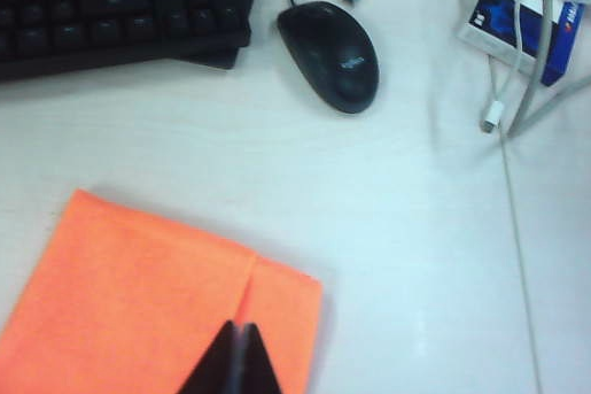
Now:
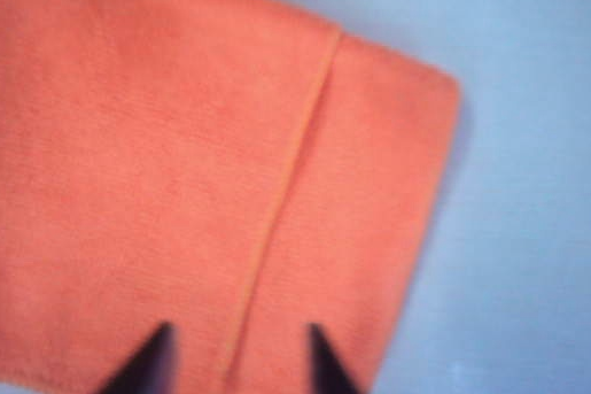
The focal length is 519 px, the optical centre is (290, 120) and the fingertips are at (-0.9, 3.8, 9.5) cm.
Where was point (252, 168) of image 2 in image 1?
[204, 336]
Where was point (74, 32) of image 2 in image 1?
[111, 256]
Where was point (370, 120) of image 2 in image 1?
[274, 306]
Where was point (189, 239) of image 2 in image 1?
[162, 387]
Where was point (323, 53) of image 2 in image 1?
[246, 267]
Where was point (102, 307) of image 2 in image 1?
out of view
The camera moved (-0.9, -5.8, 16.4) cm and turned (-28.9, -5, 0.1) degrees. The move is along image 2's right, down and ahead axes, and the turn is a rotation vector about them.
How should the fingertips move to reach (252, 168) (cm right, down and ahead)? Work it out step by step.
Match in image 1: (204, 336)
Lens distortion: small
Corrected for the turn = (204, 336) rotated by (28.9, 5, -0.1) degrees = (255, 62)
Shift in y = 62 - 168 = -106 px
Pixels from centre = 62 - 120 = -58 px
Depth = (focal length * move down - pixels from centre * move ahead) / shift = (519 * (-5.8) - (-58) * 16.4) / (-106) = (-3010.2 - (-951.2)) / (-106) = -2059 / (-106) = 19.4 cm
Right of the camera = (x - centre x) * depth / focal length = (252 - 290) * 19.4 / 519 = -1.4 cm
Down from the camera = (y - centre y) * depth / focal length = (168 - 120) * 19.4 / 519 = 1.8 cm
Offset = (right, down, depth) - fingertips = (-1.4, 1.8, 19.4) - (-0.9, 3.8, 9.5) = (-0.5, -2.0, 9.9) cm
Between the fingers? no
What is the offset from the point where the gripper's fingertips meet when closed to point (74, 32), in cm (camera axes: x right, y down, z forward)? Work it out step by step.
Match in image 1: (111, 256)
Lens distortion: small
Corrected for the turn = (111, 256) rotated by (28.9, 5, -0.1) degrees = (161, -11)
Shift in x = 161 - 74 = 87 px
Pixels from centre = 161 - 290 = -129 px
Depth = (focal length * move right - pixels from centre * move ahead) / shift = (519 * (-0.9) - (-129) * 16.4) / 87 = (-467.1 - (-2115.6)) / 87 = 1648.5 / 87 = 18.9 cm
Right of the camera = (x - centre x) * depth / focal length = (74 - 290) * 18.9 / 519 = -7.9 cm
Down from the camera = (y - centre y) * depth / focal length = (32 - 120) * 18.9 / 519 = -3.2 cm
Offset = (right, down, depth) - fingertips = (-7.9, -3.2, 18.9) - (-0.9, 3.8, 9.5) = (-7.0, -7.0, 9.4) cm
Between the fingers? no
